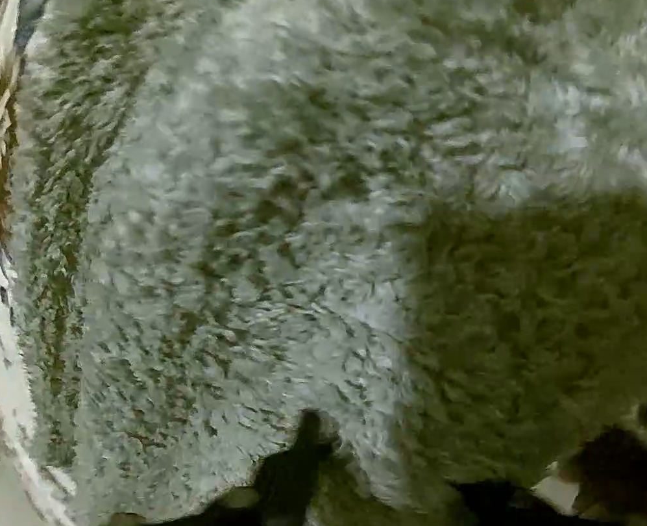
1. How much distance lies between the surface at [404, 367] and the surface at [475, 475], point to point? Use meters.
A string stretched from the surface at [404, 367] to the surface at [475, 475] would measure 0.036 meters.
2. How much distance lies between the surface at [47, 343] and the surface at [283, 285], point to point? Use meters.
A string stretched from the surface at [47, 343] to the surface at [283, 285] would measure 0.122 meters.
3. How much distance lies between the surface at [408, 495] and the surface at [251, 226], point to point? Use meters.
A string stretched from the surface at [408, 495] to the surface at [251, 226] would measure 0.084 meters.
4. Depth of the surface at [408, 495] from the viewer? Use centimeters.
From the viewpoint of this photo, the surface at [408, 495] is 9.9 centimeters away.
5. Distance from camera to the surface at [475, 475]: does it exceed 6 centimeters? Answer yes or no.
yes
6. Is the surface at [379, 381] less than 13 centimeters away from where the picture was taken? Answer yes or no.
yes
